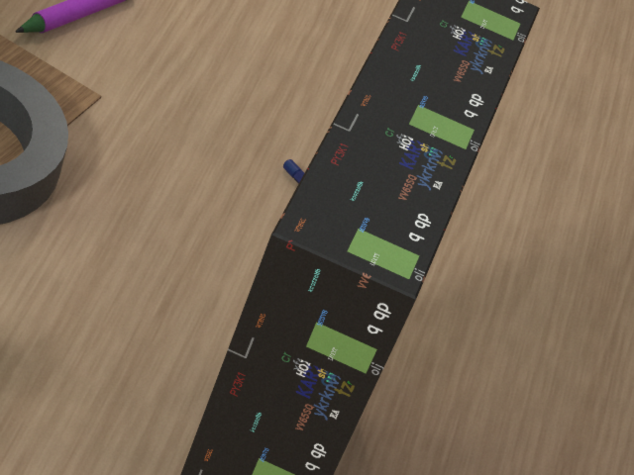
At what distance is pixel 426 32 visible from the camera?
729mm

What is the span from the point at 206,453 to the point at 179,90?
42.4cm

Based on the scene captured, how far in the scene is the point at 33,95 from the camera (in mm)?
1008

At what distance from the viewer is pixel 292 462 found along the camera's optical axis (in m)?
0.689

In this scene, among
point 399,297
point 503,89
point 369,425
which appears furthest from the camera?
point 369,425

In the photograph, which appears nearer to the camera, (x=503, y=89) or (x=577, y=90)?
(x=503, y=89)

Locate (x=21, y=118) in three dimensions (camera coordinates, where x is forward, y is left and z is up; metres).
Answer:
(1.006, 0.165, 0.067)

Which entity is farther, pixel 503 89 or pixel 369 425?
pixel 369 425

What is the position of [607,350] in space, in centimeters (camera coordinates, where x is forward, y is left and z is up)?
(103.3, -16.7, -6.5)

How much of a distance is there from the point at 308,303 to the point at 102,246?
0.360m

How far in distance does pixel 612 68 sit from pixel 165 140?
346 mm

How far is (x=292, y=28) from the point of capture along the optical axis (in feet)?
3.814

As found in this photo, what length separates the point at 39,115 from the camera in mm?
998

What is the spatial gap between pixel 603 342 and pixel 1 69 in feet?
1.236

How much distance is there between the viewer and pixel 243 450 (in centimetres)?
69.4

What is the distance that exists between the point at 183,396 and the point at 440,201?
30.0 centimetres

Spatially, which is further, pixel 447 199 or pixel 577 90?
pixel 577 90

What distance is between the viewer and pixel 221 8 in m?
1.156

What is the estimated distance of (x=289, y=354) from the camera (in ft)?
2.147

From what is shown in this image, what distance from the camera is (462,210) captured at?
1083 mm

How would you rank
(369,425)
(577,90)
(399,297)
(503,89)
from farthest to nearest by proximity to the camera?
(577,90) → (369,425) → (503,89) → (399,297)

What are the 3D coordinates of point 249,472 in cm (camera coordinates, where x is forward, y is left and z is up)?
(70.1, 2.6, -9.1)

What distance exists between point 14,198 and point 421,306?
0.770 feet
